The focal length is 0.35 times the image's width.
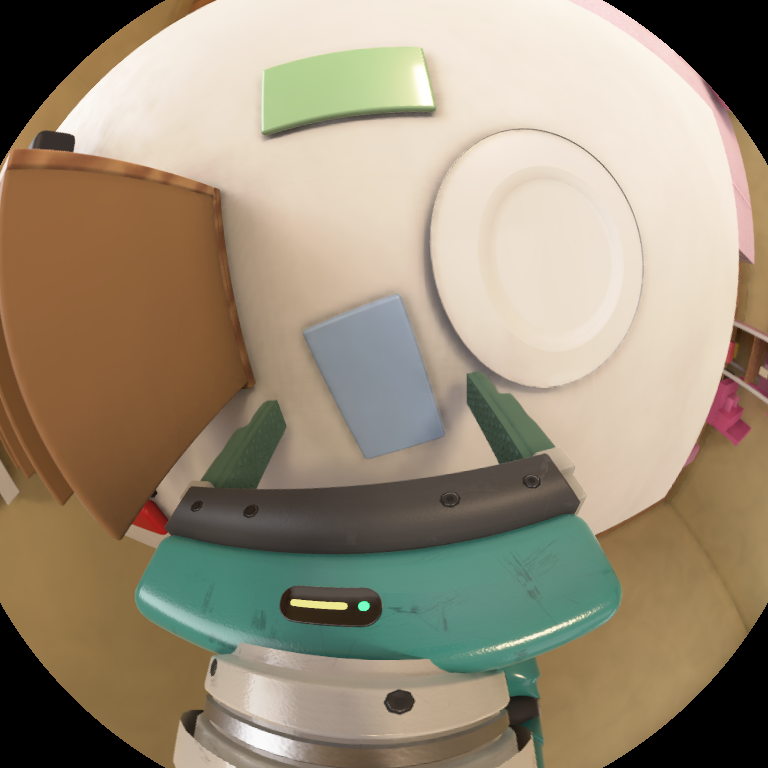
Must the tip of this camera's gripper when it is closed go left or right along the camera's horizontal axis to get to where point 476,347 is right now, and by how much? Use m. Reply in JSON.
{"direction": "right", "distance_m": 0.061}

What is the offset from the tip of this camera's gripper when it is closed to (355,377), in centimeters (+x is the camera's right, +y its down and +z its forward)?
(-0.9, -1.4, 0.3)

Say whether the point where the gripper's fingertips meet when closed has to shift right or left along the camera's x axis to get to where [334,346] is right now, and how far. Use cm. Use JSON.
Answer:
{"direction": "left", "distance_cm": 2.0}

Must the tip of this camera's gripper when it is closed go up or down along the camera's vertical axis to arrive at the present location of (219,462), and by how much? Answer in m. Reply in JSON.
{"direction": "down", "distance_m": 0.024}

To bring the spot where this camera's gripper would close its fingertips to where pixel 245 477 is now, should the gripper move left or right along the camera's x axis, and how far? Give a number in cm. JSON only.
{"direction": "left", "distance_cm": 5.5}

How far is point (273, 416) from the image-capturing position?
0.14 m

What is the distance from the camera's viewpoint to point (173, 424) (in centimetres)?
8.4

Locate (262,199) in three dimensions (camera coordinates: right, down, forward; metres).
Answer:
(-0.068, -0.104, 0.114)

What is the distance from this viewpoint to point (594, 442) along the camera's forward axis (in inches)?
7.61

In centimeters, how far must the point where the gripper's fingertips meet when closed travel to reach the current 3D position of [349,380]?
1.8

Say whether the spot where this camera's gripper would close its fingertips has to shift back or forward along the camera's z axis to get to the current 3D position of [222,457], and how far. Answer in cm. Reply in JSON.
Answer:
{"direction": "back", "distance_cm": 5.1}

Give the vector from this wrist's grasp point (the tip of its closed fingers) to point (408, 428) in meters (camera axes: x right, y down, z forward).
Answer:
(0.023, 0.019, 0.019)

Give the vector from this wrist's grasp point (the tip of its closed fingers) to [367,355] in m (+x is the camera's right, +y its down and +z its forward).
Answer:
(-0.002, -0.026, -0.002)

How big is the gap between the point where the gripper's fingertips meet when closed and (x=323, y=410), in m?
0.04

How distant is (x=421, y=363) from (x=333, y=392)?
55 mm

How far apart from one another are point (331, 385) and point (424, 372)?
0.183 feet

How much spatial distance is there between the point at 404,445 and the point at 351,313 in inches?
3.70

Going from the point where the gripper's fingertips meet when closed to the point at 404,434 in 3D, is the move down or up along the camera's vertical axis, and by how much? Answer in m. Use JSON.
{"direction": "down", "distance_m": 0.023}

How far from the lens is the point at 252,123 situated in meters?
0.09

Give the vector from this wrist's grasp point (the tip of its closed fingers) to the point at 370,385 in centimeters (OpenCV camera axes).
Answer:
(-0.1, -0.9, 0.6)
